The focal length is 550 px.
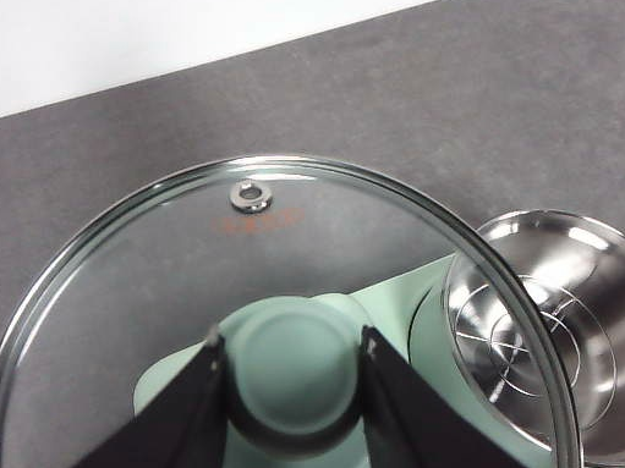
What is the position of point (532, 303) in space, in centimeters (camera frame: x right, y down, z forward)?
(6.5, 2.1, 16.9)

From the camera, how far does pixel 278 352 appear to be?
112 millimetres

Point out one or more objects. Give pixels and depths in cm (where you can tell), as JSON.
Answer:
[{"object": "mint-green knob", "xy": [291, 370], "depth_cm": 11.0}, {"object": "steel bowl", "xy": [560, 346]}]

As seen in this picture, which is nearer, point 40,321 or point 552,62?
point 40,321

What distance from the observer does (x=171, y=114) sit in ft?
1.828

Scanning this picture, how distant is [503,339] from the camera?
363 mm

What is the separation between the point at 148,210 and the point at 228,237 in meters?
0.027

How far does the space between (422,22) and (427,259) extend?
316 millimetres

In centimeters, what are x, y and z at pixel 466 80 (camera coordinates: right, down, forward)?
(17.0, -17.1, 61.7)

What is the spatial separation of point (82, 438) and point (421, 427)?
0.365ft

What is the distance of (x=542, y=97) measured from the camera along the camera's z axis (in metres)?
0.616

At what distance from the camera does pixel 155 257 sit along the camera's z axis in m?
0.172

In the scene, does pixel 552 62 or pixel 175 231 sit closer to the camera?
pixel 175 231

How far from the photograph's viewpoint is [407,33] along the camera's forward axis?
0.643 metres

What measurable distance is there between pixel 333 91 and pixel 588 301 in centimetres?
32.6

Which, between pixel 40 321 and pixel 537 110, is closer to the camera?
pixel 40 321

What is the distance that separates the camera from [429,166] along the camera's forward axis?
1.825ft

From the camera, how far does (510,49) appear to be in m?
0.646
